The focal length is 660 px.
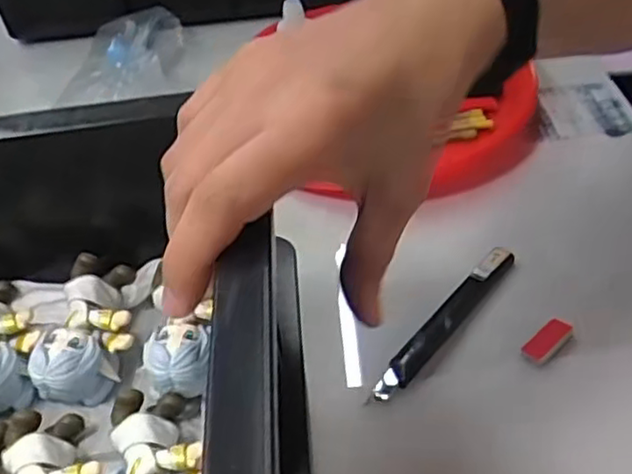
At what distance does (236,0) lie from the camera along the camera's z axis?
636mm

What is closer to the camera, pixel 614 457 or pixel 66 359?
pixel 66 359

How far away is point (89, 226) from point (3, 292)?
0.046 meters

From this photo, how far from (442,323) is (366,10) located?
0.208 meters

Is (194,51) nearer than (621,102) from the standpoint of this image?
No

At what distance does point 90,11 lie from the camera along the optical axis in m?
0.662

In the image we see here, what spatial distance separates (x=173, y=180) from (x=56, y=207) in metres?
0.138

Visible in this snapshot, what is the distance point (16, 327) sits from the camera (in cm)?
27.5

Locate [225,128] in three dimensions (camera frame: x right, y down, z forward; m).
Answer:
(-0.029, -0.034, 0.211)

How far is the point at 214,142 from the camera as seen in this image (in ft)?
0.686

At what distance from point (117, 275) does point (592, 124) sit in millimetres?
391

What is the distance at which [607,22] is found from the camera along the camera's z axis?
29.9 cm

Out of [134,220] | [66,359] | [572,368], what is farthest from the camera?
[572,368]

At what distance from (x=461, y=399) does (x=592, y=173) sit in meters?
0.232

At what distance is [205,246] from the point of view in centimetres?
19.4

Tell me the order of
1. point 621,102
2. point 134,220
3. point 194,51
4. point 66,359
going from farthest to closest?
1. point 194,51
2. point 621,102
3. point 134,220
4. point 66,359

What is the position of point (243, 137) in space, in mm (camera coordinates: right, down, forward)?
(-22, -30, 203)

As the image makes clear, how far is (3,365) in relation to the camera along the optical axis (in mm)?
260

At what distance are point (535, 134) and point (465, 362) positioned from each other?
234 mm

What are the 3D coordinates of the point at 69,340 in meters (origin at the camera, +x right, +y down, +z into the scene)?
(-0.096, 0.040, 0.263)

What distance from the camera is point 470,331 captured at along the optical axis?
0.379 meters

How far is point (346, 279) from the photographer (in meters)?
0.248

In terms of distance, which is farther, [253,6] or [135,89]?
[253,6]
